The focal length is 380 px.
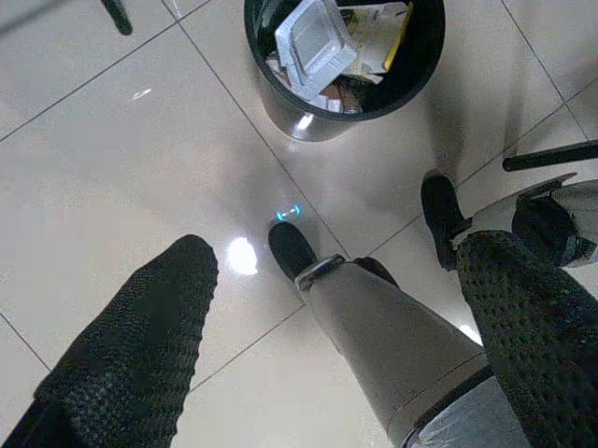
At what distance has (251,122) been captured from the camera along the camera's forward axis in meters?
0.670

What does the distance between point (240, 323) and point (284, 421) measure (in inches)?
7.73

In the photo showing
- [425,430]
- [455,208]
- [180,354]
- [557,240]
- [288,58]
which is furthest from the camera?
[455,208]

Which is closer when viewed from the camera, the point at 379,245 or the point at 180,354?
the point at 180,354

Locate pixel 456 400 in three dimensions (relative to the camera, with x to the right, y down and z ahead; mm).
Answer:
(64, 73, 154)

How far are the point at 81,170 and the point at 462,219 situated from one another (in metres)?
0.663

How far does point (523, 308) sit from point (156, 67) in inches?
27.73

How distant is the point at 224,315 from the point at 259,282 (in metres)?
0.083

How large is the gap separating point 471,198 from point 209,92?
0.517m

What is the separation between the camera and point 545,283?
0.239ft

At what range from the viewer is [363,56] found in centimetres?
53.9

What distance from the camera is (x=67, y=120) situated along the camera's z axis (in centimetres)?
63.8

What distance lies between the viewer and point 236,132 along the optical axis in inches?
26.30

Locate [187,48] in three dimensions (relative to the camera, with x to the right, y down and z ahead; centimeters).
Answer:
(-19.4, -30.3, 65.3)

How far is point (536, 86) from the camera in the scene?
721 millimetres

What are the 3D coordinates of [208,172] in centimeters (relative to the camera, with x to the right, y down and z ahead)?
(-15.9, -9.0, 66.6)

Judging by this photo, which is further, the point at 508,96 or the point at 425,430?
the point at 508,96

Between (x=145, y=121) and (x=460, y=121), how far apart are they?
56.8cm

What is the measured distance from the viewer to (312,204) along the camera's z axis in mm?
689

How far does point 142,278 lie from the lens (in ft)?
0.244

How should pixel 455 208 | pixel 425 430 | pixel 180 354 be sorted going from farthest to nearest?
1. pixel 455 208
2. pixel 425 430
3. pixel 180 354

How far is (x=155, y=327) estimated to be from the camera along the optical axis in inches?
2.59

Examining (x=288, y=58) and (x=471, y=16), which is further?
(x=471, y=16)
